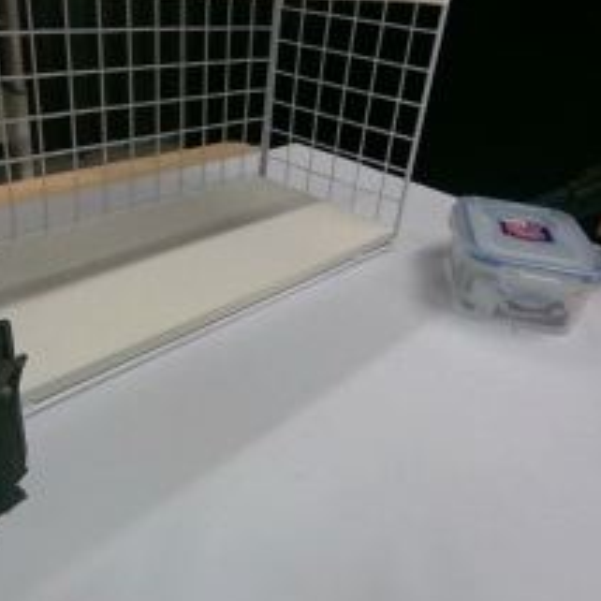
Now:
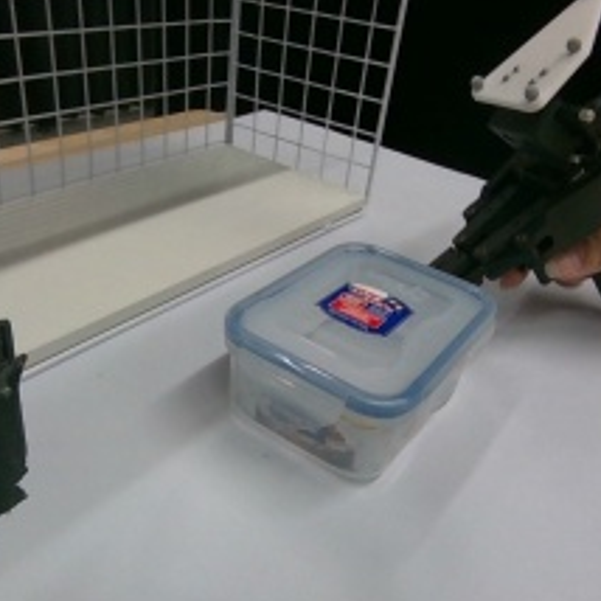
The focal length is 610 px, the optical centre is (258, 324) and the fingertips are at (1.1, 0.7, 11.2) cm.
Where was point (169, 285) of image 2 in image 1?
[207, 310]
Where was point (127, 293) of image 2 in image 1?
[167, 317]
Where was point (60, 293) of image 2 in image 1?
[102, 315]
